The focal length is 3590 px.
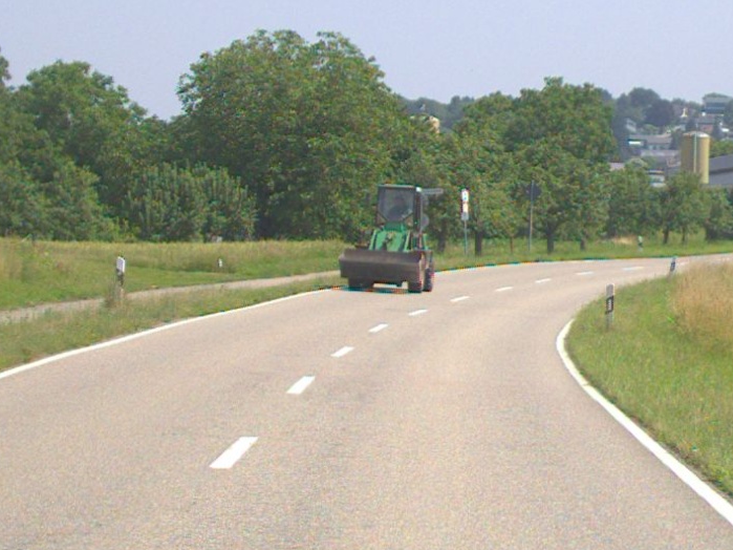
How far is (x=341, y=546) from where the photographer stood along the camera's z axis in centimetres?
1834

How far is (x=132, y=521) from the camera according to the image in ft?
64.5

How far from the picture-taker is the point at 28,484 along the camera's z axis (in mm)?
22074

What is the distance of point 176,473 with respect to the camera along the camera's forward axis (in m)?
23.5

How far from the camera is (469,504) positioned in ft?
69.5

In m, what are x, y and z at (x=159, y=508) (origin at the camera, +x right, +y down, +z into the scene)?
(-1.17, 1.32, 20.48)

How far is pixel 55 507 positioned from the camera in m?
20.3

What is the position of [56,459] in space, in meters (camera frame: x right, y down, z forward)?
(-2.11, 1.24, 24.46)

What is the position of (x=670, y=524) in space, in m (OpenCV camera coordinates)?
(1.70, 1.38, 19.99)

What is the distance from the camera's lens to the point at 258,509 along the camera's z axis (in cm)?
2053

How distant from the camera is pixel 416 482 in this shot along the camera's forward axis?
2322cm

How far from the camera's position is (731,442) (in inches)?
1032
